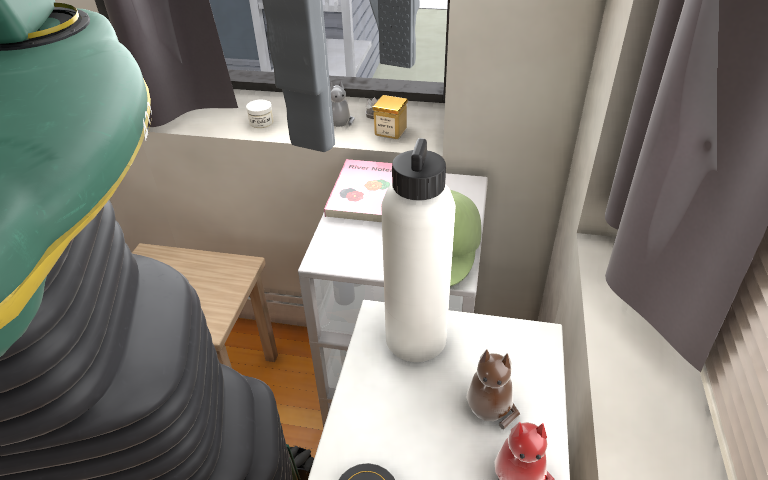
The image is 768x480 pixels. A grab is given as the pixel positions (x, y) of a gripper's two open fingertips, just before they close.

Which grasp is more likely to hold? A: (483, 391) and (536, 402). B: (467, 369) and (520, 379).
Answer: B

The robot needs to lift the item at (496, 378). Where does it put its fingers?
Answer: [[468, 368], [519, 378]]

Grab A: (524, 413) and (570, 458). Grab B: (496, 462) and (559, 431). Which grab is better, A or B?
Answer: B

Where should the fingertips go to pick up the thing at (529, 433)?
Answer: [[499, 436], [556, 455]]

